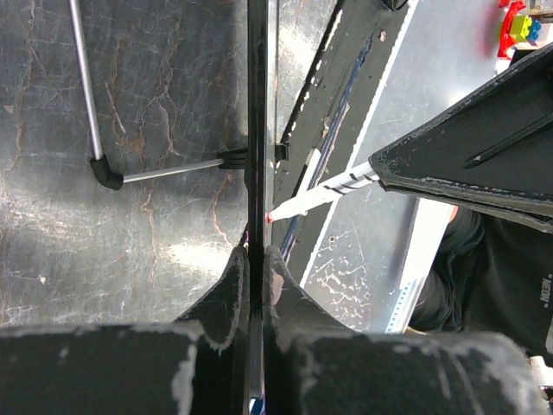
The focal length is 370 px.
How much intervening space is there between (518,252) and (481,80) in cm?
49.8

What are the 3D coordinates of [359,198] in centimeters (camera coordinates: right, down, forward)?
(11.1, -1.2, 50.4)

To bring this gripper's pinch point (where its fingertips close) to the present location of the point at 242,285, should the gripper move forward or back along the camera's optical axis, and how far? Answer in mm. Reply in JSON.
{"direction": "back", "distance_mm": 47}

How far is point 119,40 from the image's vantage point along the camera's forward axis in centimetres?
22.9

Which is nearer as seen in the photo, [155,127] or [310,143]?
[155,127]

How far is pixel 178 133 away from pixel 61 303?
0.471 ft

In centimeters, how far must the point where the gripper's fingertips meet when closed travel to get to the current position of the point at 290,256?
27.4

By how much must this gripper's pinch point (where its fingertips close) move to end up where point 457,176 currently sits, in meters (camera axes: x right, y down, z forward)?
(0.080, -0.031, 0.004)

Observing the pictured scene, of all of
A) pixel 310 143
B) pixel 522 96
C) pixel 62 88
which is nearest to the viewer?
pixel 522 96

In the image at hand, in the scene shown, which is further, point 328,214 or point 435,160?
point 328,214

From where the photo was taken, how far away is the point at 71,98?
21.8 centimetres

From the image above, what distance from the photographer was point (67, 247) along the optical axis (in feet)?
0.785

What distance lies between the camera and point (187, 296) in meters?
0.327

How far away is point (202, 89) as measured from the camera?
0.282 m

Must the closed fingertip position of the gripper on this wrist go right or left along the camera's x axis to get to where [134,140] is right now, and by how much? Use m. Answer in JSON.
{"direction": "left", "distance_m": 0.090}

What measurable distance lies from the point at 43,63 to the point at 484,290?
3.661 ft

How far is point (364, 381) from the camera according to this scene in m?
0.031

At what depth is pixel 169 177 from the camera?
0.924ft

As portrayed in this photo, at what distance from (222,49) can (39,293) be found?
21.5 centimetres

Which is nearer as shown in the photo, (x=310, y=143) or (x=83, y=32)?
(x=83, y=32)

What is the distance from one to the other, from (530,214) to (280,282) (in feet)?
0.378

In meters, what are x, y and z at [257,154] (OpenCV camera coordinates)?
(-0.006, -0.016, 0.113)

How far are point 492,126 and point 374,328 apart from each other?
0.583m

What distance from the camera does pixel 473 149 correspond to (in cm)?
15.2

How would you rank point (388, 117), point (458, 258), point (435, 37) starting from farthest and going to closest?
point (458, 258)
point (435, 37)
point (388, 117)

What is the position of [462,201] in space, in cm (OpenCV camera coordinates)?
(8.0, -0.3, 16.3)

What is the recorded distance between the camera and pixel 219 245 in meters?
0.339
